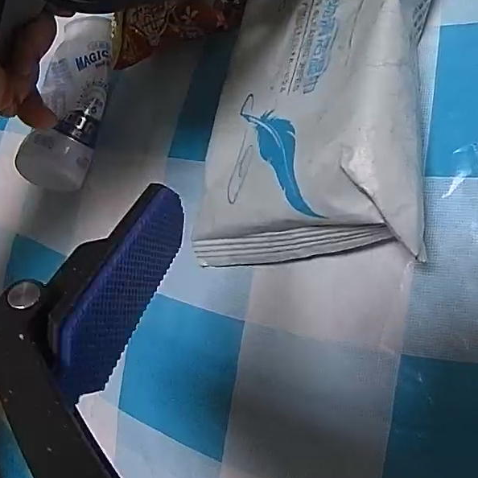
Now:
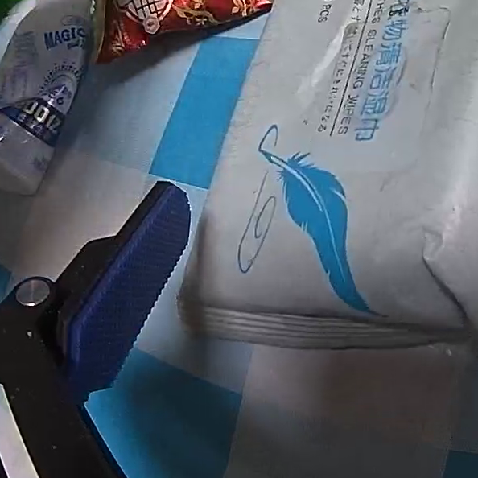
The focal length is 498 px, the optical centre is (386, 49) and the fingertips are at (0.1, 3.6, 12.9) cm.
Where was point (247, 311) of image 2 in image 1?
[239, 236]
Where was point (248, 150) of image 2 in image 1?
[233, 116]
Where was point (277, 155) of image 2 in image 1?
[253, 115]
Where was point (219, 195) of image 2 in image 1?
[215, 154]
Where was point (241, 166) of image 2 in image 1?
[228, 129]
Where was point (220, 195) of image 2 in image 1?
[215, 154]
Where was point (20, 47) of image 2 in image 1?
[57, 73]
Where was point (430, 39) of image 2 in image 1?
[352, 10]
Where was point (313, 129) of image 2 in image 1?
[277, 91]
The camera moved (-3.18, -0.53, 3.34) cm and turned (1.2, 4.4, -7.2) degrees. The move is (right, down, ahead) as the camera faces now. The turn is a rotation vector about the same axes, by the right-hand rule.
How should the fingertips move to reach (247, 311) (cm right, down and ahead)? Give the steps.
Same point in image 1: (239, 236)
Lens distortion: significant, but it mostly cancels in the depth
With the camera's turn undone = (239, 236) rotated by (-1.2, -4.4, 7.2) degrees = (171, 230)
Disparity in y = 230 - 311 = -81 px
Pixels from centre = 230 - 49 = 181 px
Depth = (focal length × move down - pixels from centre × move ahead) / disparity = (498 × (-0.53) - 181 × 3.34) / (-81) = (-263.94 - 604.54) / (-81) = -868.48 / (-81) = 10.7 cm
Right of the camera ≈ -3.4 cm
Down from the camera ≈ 6.5 cm
Offset = (right, down, depth) - fingertips = (-3.4, 6.5, 10.7) - (0.1, 3.6, 12.9) = (-3.5, 2.9, -2.2) cm
Between the fingers? no
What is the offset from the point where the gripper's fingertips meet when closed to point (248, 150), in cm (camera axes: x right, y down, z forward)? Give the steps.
Same point in image 1: (233, 116)
Lens distortion: small
With the camera's turn undone = (233, 116) rotated by (-1.2, -4.4, 7.2) degrees = (181, 106)
Disparity in x = 181 - 248 = -67 px
Pixels from centre = 181 - 386 = -205 px
Depth = (focal length × move right - pixels from centre × move ahead) / disparity = (498 × (-3.18) - (-205) × 3.34) / (-67) = (-1583.64 - (-684.7)) / (-67) = -898.94 / (-67) = 13.4 cm
Right of the camera ≈ -3.9 cm
Down from the camera ≈ 2.8 cm
Offset = (right, down, depth) - fingertips = (-3.9, 2.8, 13.4) - (0.1, 3.6, 12.9) = (-4.0, -0.8, 0.5) cm
Between the fingers? maybe
